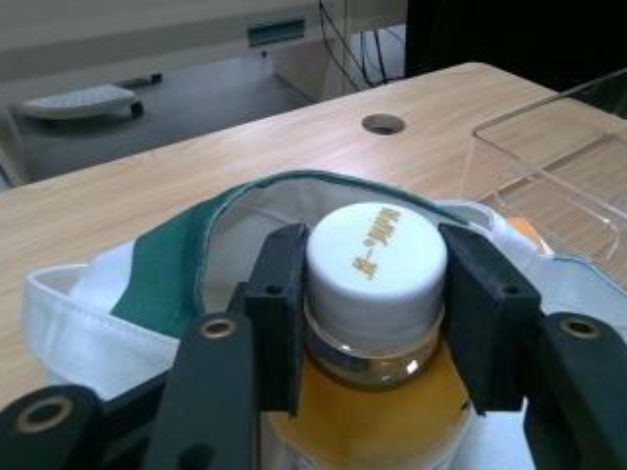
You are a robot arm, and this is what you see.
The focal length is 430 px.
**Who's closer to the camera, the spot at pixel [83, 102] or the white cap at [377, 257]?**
the white cap at [377, 257]

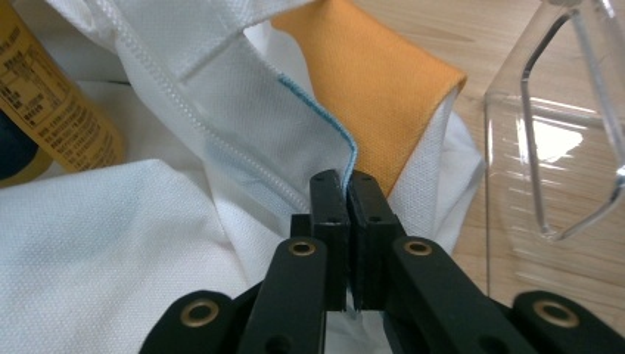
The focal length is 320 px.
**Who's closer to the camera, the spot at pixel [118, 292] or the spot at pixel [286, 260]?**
the spot at pixel [286, 260]

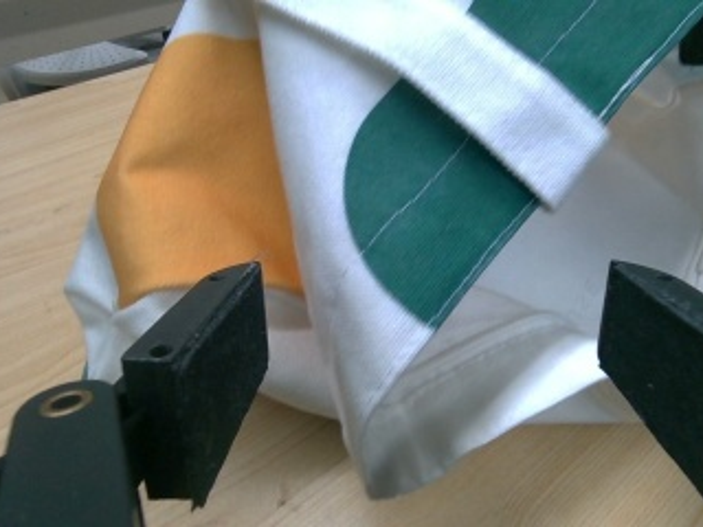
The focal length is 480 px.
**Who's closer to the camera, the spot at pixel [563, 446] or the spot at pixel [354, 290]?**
the spot at pixel [354, 290]

